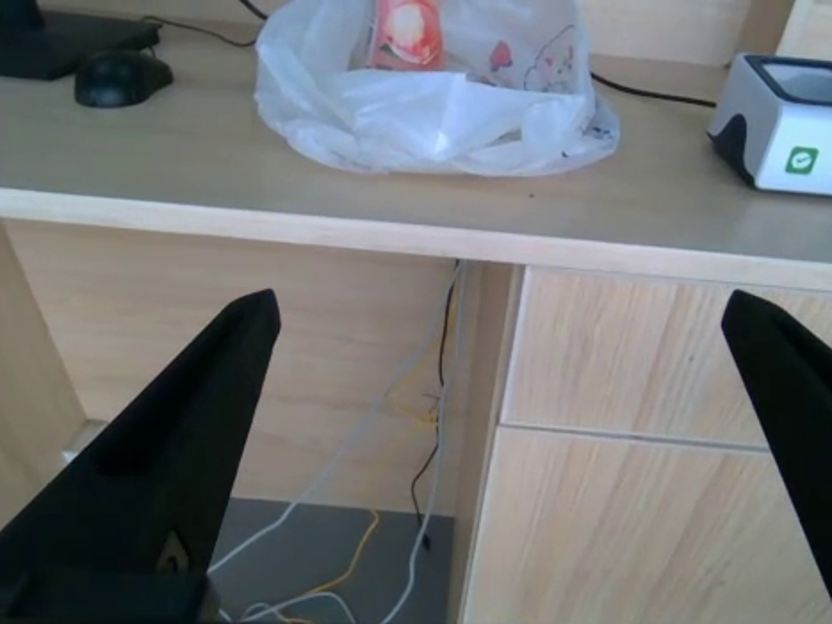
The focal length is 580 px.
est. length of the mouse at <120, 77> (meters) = 0.07
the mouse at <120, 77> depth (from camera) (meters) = 0.43
